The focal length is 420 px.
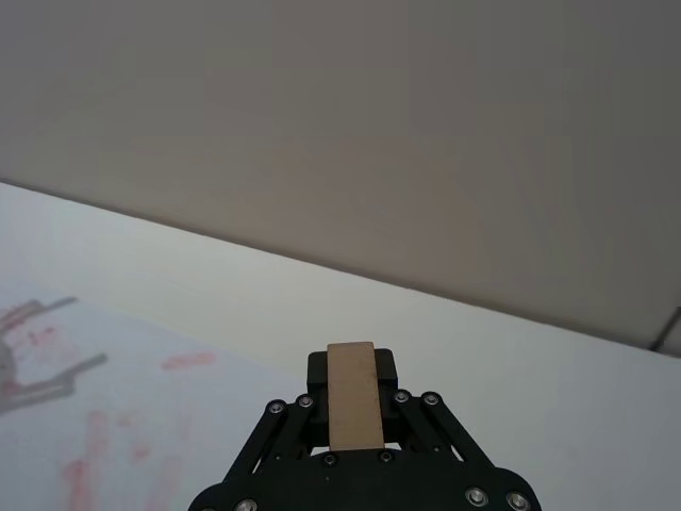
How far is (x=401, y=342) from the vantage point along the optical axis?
14.33 inches

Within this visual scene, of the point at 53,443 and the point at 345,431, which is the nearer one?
the point at 345,431

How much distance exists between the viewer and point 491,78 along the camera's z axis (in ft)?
1.05

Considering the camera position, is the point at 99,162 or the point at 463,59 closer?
the point at 463,59

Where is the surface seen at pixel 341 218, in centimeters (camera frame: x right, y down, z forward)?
(-0.2, -3.8, 43.4)

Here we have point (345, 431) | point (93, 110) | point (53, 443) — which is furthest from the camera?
point (93, 110)

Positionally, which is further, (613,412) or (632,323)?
(632,323)

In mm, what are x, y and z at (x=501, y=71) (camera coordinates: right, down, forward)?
(121, -140, 315)

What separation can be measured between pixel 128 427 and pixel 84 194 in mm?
361

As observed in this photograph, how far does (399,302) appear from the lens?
1.315 feet

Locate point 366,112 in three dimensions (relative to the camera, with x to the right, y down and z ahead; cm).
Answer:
(2.1, -12.5, 36.4)

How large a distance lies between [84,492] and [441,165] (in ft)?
1.17

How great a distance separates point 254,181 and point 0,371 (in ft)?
0.89

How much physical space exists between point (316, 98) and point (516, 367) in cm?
29.0

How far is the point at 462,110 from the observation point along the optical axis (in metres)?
0.34

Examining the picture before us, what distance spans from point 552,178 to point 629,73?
0.09 meters

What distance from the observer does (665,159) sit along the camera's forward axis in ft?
1.03

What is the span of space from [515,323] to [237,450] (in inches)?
10.46

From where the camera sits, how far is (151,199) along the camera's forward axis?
50.3 cm

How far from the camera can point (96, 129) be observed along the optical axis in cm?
47.2

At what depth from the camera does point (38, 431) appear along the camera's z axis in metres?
0.29

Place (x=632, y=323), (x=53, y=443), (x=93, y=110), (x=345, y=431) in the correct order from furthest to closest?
(x=93, y=110) → (x=632, y=323) → (x=53, y=443) → (x=345, y=431)

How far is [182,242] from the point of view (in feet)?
1.50
